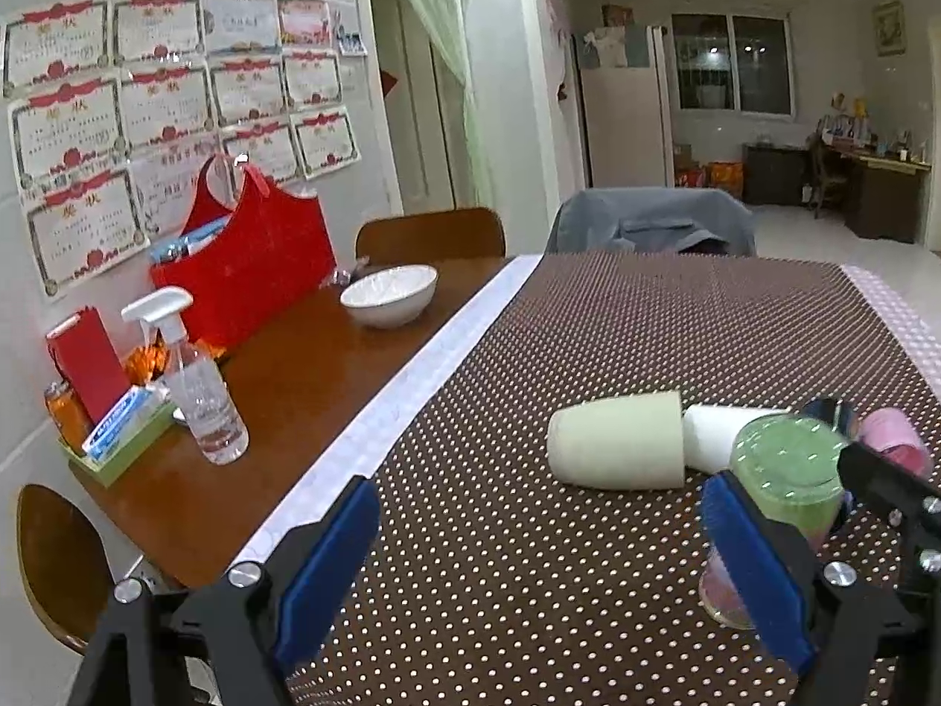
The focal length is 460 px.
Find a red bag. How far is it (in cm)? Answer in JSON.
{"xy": [272, 252], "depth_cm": 81.2}
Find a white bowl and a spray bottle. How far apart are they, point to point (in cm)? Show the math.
White bowl: pixel (392, 303), depth ≈ 66.7 cm
Spray bottle: pixel (193, 380), depth ≈ 40.6 cm
Gap in the image plane ≈ 19.6 cm
Depth gap = 66.7 - 40.6 = 26.1 cm
Straight-line distance = √(gap in the image plane² + depth gap²) = √(19.6² + 26.1²) = 32.6 cm
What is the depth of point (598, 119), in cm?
348.4
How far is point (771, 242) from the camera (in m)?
3.095
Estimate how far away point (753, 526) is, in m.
0.087
